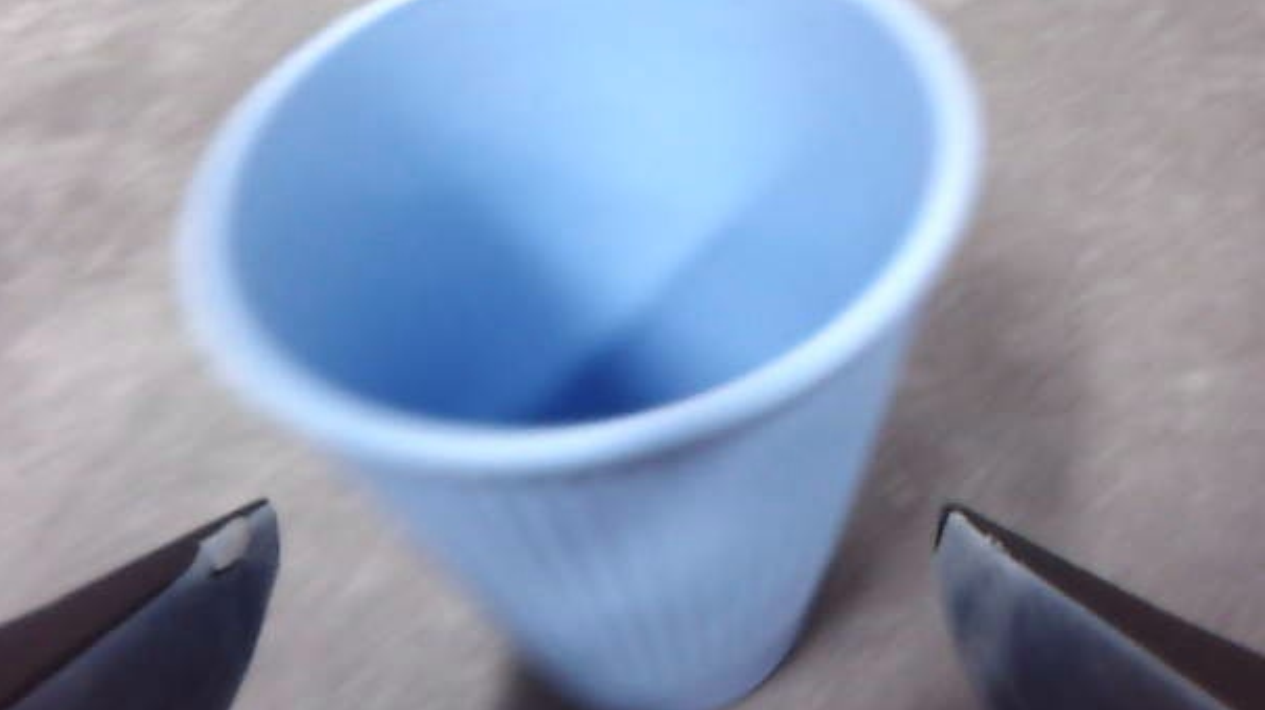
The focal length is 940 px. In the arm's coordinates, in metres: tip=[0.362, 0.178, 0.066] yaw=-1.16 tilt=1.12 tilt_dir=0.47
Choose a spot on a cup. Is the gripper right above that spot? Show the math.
Cup: at (595, 325)
Spot straight below the gripper: (641, 680)
Gap right in the image ≈ -0.004 m
Gap up in the image ≈ 0.049 m
Image right, in the arm's axes = (cos(yaw), sin(yaw)) = (cos(-1.16), sin(-1.16)) = (0.399, -0.917)
Image up, in the arm's axes = (-sin(yaw), cos(yaw)) = (0.917, 0.399)
Move = gap right * image right + gap up * image up = -0.004 * (0.399, -0.917) + 0.049 * (0.917, 0.399) = (0.043, 0.023) m
New position = tip + move = (0.362, 0.178) + (0.043, 0.023) = (0.405, 0.201) m
Distance to move = sqrt(0.043^2 + 0.023^2) = 0.049 m
Lined up (within 0.02 m)? 0.049 >= 0.02, so no
